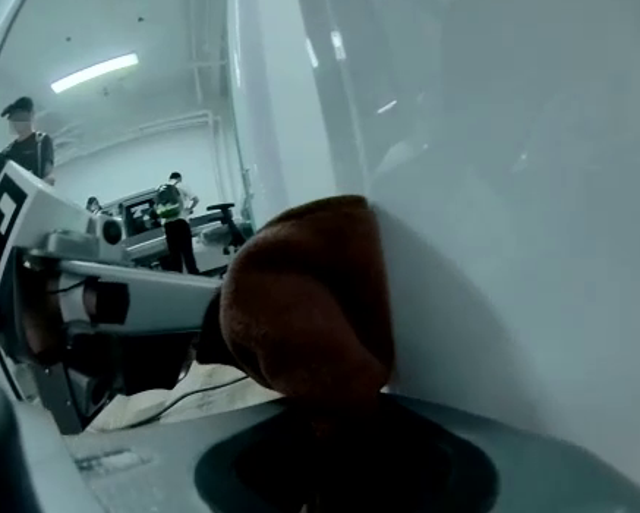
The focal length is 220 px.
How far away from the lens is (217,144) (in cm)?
400.9

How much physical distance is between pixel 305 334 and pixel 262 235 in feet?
0.14

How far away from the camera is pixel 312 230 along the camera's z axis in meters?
0.09

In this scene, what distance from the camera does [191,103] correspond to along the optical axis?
141.88 inches

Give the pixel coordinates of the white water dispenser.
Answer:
(541,201)

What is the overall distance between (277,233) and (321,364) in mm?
53

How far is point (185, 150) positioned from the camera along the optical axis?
3769 millimetres

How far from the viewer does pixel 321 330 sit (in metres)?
0.08

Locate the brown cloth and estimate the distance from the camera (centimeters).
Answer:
[314,295], 8.4 centimeters

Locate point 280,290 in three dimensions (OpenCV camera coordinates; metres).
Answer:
(-0.015, 0.013, 0.082)

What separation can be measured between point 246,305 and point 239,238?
88.86 inches

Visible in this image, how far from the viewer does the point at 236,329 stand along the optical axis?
80 millimetres

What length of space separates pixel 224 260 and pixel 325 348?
2.47m

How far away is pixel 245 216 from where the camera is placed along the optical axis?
7.463ft

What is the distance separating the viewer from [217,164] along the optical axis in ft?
13.25

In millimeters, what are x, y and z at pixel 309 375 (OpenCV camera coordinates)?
(-5, 45, 77)
